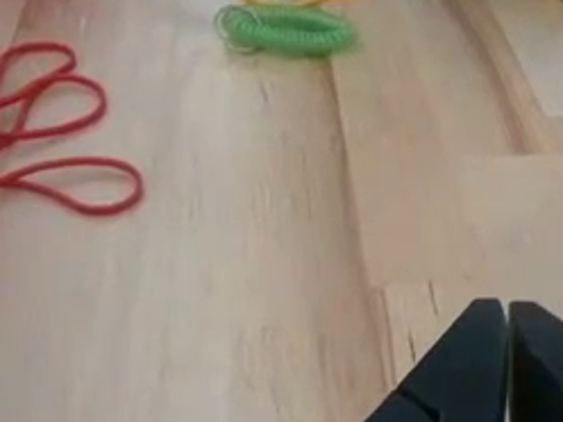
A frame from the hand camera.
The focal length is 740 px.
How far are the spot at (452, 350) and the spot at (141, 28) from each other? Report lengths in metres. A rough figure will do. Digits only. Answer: 0.31
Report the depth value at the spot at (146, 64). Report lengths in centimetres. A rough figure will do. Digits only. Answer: 34
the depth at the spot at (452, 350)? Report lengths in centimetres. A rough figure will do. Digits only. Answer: 8
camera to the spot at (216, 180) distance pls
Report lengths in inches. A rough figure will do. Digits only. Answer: 11
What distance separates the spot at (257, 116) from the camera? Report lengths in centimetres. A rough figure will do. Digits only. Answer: 32
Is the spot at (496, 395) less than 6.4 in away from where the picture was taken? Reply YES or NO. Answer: YES
